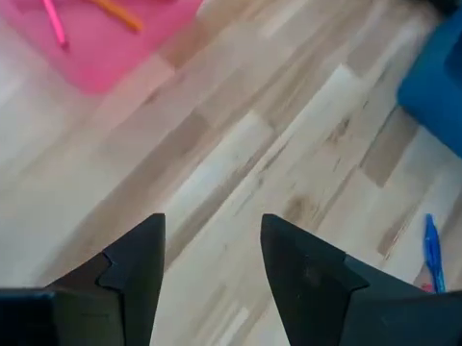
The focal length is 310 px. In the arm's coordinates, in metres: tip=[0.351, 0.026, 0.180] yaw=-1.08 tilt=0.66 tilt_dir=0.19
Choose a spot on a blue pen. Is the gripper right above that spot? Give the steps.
Blue pen: at (430, 240)
Spot straight below the gripper: (154, 251)
Error right in the picture: about 0.321 m
Error up in the picture: about 0.013 m
Picture right, in the arm's axes = (cos(yaw), sin(yaw)) = (cos(-1.08), sin(-1.08)) = (0.471, -0.882)
Picture up, in the arm's axes = (-sin(yaw), cos(yaw)) = (0.882, 0.471)
Move = error right * picture right + error up * picture up = 0.321 * (0.471, -0.882) + 0.013 * (0.882, 0.471) = (0.163, -0.277) m
Goal = tip + move = (0.351, 0.026) + (0.163, -0.277) = (0.514, -0.251) m
Distance to move = sqrt(0.163^2 + (-0.277)^2) = 0.321 m
Lined up (within 0.02 m)? 0.321 >= 0.02, so no
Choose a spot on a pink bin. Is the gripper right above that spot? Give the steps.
Pink bin: at (107, 49)
Spot straight below the gripper: (154, 251)
Error right in the picture: about -0.058 m
Error up in the picture: about 0.208 m
Picture right, in the arm's axes = (cos(yaw), sin(yaw)) = (cos(-1.08), sin(-1.08)) = (0.471, -0.882)
Picture up, in the arm's axes = (-sin(yaw), cos(yaw)) = (0.882, 0.471)
Move = error right * picture right + error up * picture up = -0.058 * (0.471, -0.882) + 0.208 * (0.882, 0.471) = (0.156, 0.149) m
Goal = tip + move = (0.351, 0.026) + (0.156, 0.149) = (0.507, 0.175) m
Distance to move = sqrt(0.156^2 + 0.149^2) = 0.216 m
Lined up (within 0.02 m)? 0.216 >= 0.02, so no
